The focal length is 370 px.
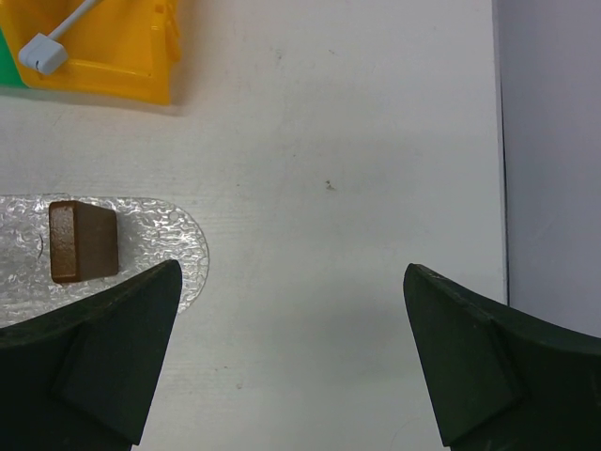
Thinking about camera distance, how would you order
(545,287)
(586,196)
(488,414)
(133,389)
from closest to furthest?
(488,414) → (133,389) → (586,196) → (545,287)

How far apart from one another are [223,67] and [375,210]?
0.675 feet

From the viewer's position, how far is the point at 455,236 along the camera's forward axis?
0.375 m

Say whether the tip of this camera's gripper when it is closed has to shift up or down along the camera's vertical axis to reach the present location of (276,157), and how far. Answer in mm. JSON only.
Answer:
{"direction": "up", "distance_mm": 84}

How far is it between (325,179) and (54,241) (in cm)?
23.2

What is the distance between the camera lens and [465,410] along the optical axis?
0.311 ft

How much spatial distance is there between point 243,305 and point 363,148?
0.635 feet

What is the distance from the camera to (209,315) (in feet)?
1.132

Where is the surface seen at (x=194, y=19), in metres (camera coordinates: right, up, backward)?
(-0.103, 0.202, -0.362)

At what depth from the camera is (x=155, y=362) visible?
12.2cm

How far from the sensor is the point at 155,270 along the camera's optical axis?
0.128 meters

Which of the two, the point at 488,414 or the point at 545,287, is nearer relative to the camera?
the point at 488,414

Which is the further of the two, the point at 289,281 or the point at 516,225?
the point at 516,225

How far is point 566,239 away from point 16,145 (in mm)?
526

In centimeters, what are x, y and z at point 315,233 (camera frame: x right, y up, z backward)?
(1.7, -0.9, -36.1)

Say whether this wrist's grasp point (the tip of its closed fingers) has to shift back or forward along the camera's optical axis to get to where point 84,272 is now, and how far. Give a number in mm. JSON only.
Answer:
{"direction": "forward", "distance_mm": 123}

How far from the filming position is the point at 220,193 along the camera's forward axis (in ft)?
1.159

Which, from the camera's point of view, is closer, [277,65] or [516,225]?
[277,65]

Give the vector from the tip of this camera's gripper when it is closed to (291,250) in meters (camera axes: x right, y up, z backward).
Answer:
(-0.004, -0.006, -0.208)

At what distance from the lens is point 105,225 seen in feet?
1.027

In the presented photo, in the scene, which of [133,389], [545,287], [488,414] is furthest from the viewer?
[545,287]

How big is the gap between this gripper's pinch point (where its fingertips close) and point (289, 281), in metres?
0.209

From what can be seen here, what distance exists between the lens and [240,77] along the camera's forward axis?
36.3 centimetres

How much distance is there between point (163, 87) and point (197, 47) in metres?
0.068

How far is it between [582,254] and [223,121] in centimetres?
35.8

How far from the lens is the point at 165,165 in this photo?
0.349 metres

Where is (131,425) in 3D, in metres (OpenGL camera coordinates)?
(-0.048, -0.058, -0.105)
